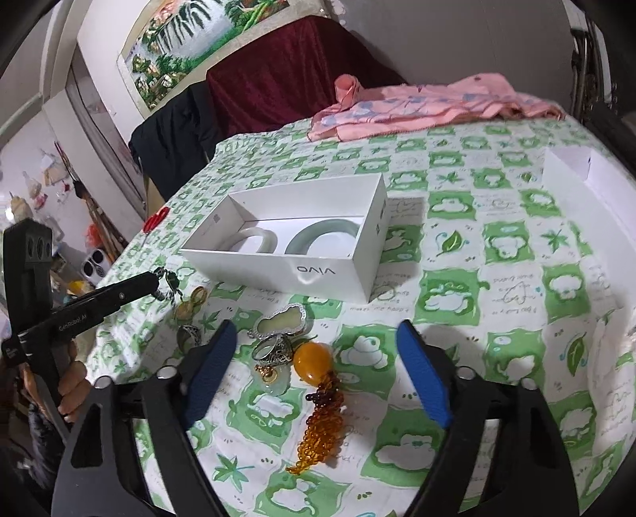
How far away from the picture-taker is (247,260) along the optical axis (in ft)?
0.580

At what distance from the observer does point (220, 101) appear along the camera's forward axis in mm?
609

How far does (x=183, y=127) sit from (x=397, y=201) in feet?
3.172

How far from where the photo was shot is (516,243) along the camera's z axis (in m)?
0.138

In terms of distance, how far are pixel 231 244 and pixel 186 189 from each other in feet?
1.342

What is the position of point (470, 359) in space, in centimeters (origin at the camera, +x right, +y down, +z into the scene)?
(8.5, 5.4, 10.7)

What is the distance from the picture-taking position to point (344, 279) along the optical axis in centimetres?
14.8

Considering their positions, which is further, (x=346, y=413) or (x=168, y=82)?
(x=168, y=82)

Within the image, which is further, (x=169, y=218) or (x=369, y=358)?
(x=169, y=218)

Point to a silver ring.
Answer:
(274, 351)

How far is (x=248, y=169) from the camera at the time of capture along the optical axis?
1.476ft

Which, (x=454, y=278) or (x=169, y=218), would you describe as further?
(x=169, y=218)

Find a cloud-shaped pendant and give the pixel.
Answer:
[282,320]

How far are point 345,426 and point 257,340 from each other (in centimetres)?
9.0

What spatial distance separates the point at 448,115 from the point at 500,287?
1.030 ft

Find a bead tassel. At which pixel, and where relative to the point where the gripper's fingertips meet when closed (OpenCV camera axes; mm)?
(321, 429), offset (2, 49, -27)

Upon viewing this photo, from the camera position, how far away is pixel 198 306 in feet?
0.722

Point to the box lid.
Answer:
(576, 183)

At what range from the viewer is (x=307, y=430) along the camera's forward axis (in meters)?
0.103

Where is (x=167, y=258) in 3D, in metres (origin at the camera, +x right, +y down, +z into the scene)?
(-0.222, -0.004, 0.319)

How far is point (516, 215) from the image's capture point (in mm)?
152
